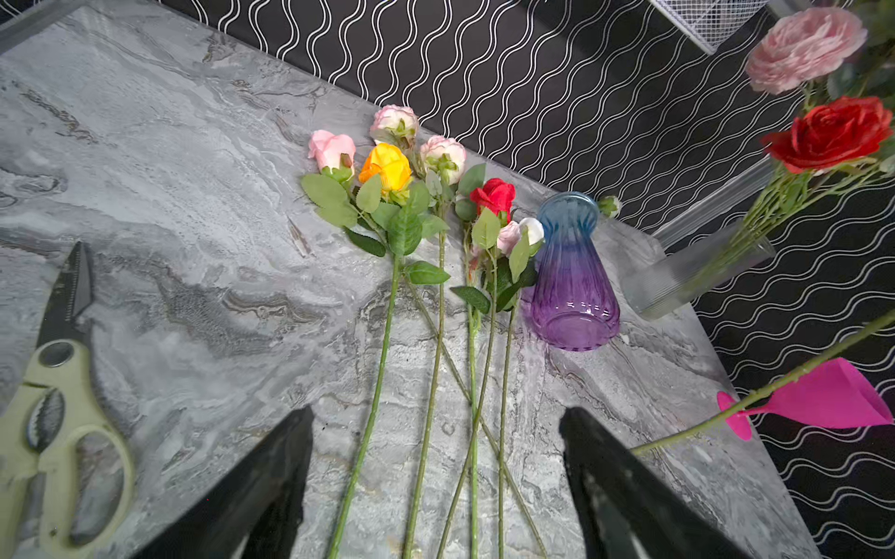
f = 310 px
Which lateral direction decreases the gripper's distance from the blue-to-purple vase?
right

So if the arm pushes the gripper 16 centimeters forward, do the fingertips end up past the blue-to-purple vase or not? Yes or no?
no

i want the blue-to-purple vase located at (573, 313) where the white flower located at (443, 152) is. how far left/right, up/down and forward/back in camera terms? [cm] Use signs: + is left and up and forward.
[15.4, 21.0, 10.0]

